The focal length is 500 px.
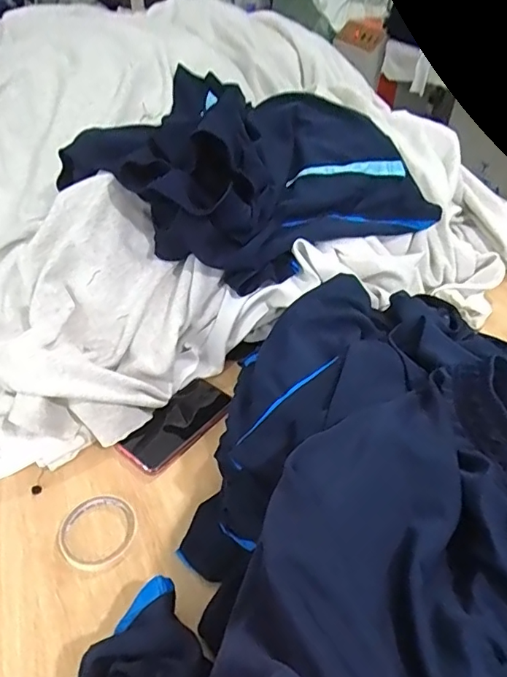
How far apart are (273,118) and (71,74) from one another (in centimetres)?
36.1

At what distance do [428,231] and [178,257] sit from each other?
1.389ft

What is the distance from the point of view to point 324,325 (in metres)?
0.593

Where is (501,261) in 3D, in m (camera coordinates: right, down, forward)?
(0.451, -0.139, 0.910)

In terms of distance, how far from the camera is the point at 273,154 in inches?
32.43

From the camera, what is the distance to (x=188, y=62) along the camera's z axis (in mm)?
968

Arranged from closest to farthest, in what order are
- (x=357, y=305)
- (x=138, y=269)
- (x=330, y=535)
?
(x=330, y=535)
(x=357, y=305)
(x=138, y=269)

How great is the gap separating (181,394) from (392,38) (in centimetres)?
223.9

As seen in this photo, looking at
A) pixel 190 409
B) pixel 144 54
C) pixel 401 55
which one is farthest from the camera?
pixel 401 55

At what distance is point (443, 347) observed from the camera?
1.968ft

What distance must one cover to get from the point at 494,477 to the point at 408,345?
23.2 cm

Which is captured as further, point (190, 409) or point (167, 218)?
point (190, 409)

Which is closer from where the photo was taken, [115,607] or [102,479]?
[115,607]

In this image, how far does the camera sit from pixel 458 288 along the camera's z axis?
882 millimetres

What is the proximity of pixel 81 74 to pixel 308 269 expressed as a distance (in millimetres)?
533

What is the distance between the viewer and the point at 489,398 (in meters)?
0.445

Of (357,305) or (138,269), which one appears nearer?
(357,305)

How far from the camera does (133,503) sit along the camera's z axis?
2.007ft

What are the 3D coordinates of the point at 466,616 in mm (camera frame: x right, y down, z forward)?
(149, 194, 351)

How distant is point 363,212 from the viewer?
2.646 ft

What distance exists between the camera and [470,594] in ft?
1.191

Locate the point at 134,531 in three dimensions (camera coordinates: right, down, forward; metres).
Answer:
(-0.138, 0.223, 0.582)

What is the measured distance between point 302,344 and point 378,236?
32.3 cm
